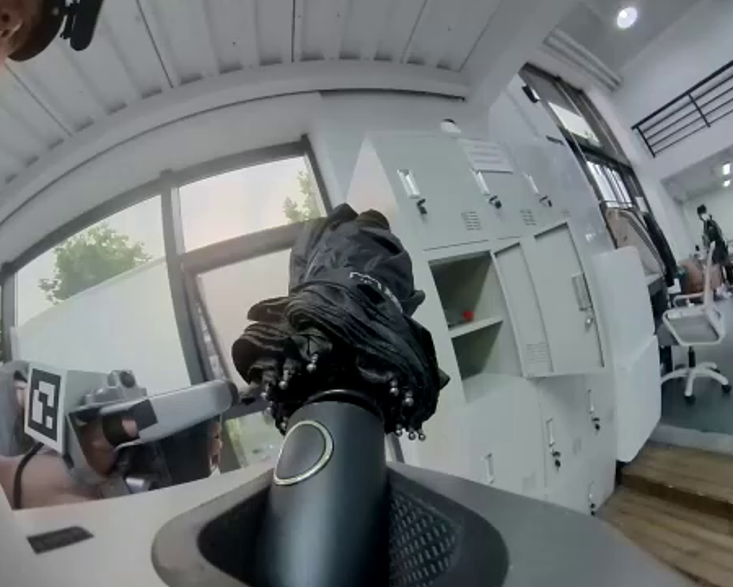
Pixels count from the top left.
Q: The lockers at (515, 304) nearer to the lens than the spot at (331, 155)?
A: yep
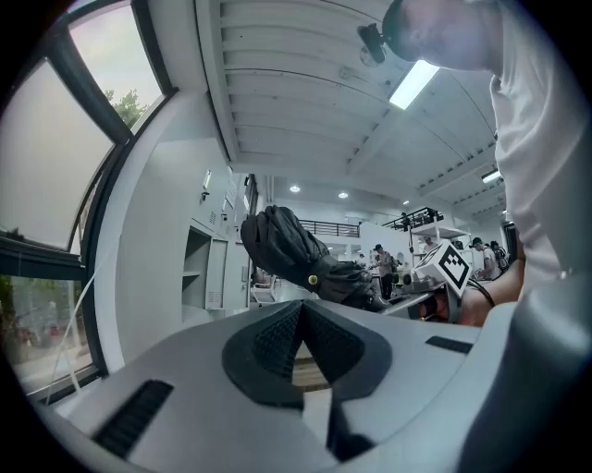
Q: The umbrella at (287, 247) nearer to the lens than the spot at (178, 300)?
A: yep
